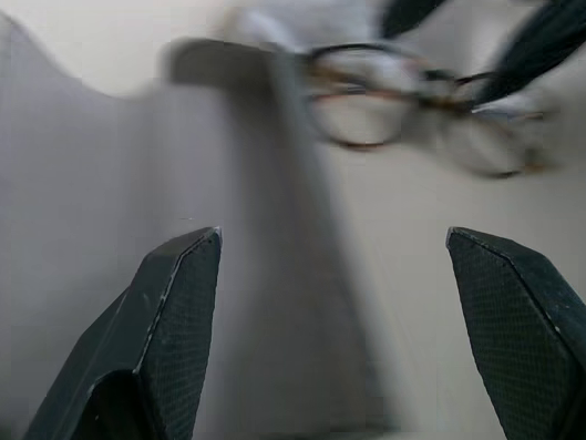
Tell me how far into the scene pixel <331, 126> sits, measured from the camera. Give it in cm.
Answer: 20.2 cm
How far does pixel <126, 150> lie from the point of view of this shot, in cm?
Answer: 17.5 cm
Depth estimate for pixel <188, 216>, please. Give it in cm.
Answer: 16.2 cm
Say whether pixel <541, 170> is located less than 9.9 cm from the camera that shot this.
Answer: no
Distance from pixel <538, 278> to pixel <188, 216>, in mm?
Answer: 120 mm
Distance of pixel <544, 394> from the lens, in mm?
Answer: 65 mm
